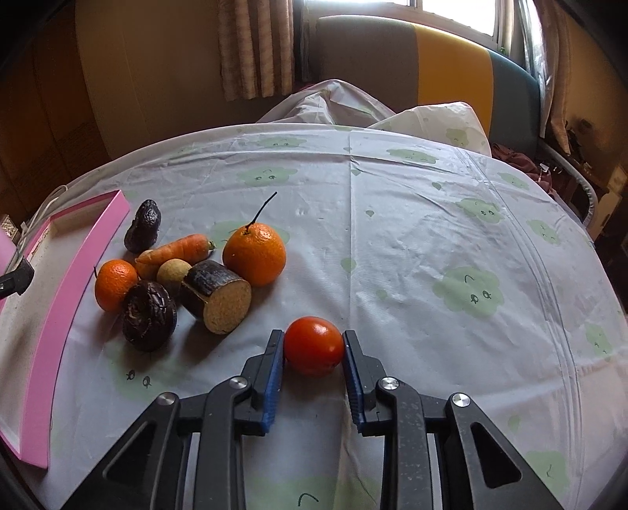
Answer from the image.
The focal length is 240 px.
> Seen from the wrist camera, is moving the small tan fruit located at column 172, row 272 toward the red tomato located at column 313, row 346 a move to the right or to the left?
right
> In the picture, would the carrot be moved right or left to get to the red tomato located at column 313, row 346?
right
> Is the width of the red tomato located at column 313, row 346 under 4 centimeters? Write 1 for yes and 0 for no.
1
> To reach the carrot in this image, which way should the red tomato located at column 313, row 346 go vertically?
up
